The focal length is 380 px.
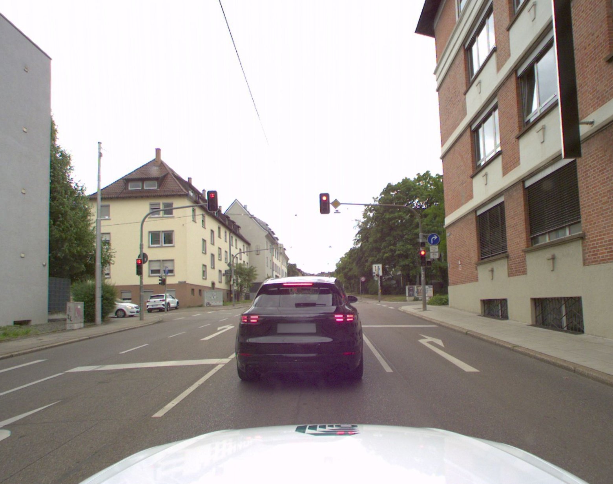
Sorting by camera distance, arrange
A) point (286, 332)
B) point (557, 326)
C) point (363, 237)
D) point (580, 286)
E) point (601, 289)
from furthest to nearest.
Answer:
point (363, 237), point (557, 326), point (580, 286), point (601, 289), point (286, 332)

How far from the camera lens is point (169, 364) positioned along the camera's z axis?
7.54m

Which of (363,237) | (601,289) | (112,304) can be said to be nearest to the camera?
(601,289)

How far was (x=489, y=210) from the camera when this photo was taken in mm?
16312

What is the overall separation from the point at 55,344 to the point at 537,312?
14.9 m

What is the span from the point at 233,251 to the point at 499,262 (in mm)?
47658

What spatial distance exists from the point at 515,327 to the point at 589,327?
2189mm

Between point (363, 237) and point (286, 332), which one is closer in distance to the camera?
point (286, 332)

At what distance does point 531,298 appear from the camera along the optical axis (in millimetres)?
11512

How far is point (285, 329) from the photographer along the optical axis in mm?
5352

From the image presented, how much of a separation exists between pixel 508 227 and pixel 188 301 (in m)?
31.7

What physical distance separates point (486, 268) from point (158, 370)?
12.6m

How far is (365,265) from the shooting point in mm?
51641

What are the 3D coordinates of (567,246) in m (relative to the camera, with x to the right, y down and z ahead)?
(6.92, 0.12, 9.85)

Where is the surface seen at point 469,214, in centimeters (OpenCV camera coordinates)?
(718, -116, 1665)

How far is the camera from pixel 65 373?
7402mm

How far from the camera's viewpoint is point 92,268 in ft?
70.8

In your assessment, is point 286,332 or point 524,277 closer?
point 286,332

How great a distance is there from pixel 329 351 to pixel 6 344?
11.3 meters

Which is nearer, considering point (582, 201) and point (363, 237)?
point (582, 201)

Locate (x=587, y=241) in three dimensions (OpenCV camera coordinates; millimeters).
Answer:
(6889, 1, 9113)

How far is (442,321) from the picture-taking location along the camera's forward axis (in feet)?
44.6

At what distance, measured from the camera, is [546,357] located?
692cm
